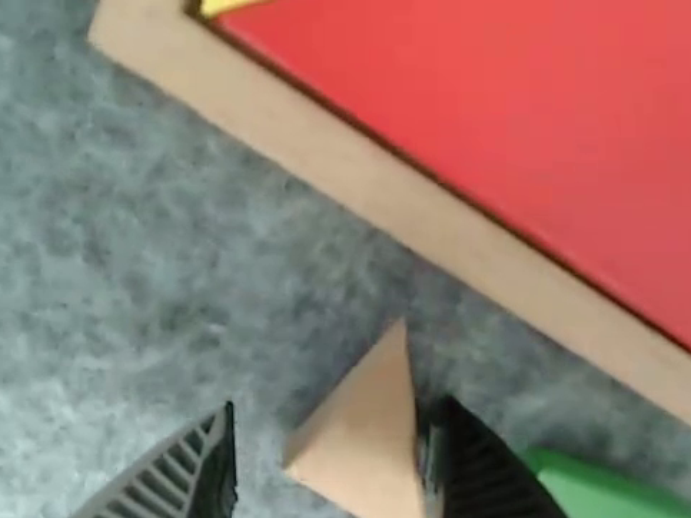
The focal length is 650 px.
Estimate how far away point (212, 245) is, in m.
0.118
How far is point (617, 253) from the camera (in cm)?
11.2
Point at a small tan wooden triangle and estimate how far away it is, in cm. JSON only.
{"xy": [352, 451], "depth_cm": 12.4}
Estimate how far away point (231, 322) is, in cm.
12.5
